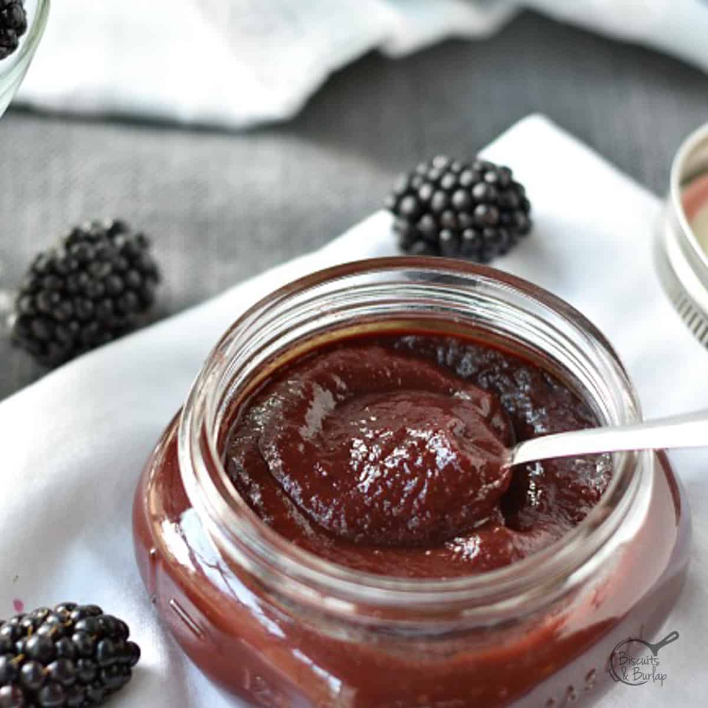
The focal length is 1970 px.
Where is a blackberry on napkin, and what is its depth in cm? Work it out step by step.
Pixel: (459, 209)
Edges: (385, 205), (530, 212)
Apparent span = sqrt((530 - 385)**2 + (212 - 205)**2) = 145 px
Real span ~ 2.7 cm
Distance = focal length * real span / apparent span = 1970 * 2.7 / 145 = 36.7 cm
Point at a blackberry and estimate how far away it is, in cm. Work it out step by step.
Pixel: (85, 291)
Edges: (20, 346), (144, 238)
Apparent span = sqrt((144 - 20)**2 + (346 - 238)**2) = 164 px
Real span ~ 3.1 cm
Distance = focal length * real span / apparent span = 1970 * 3.1 / 164 = 37.2 cm
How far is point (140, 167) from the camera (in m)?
0.427
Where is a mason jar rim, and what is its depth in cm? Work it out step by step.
Pixel: (372, 585)
Edges: (181, 472), (634, 493)
Apparent span = sqrt((634 - 181)**2 + (493 - 472)**2) = 453 px
Real span ~ 6.4 cm
Distance = focal length * real span / apparent span = 1970 * 6.4 / 453 = 27.8 cm
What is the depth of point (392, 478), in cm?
28.8
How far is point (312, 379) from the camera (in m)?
0.304
